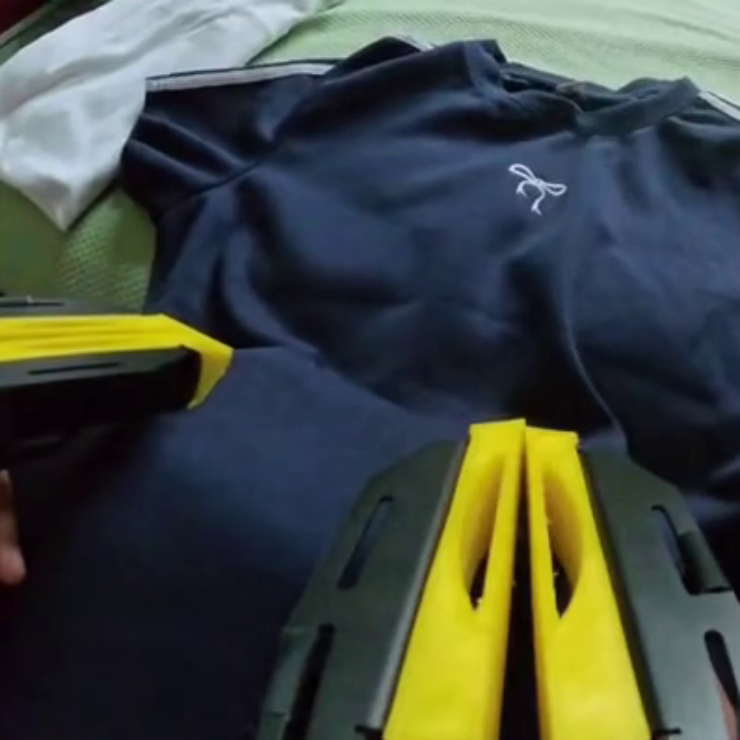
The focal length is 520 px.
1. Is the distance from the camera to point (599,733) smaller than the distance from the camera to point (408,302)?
yes
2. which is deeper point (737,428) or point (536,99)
point (536,99)
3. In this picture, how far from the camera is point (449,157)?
33.8 cm
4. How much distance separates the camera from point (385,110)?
37.3 cm
